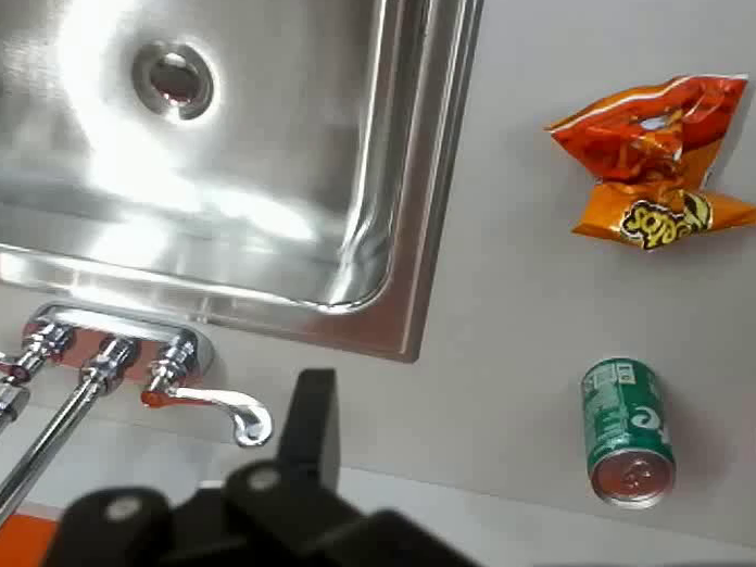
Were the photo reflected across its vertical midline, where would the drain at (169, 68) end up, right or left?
right
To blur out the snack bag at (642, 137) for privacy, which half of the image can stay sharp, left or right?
left
